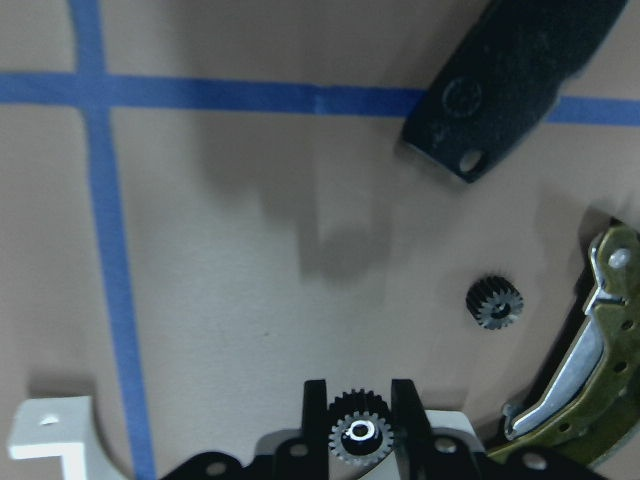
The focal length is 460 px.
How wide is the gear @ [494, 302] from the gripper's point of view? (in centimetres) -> 2.2
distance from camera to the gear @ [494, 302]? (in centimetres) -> 19.6
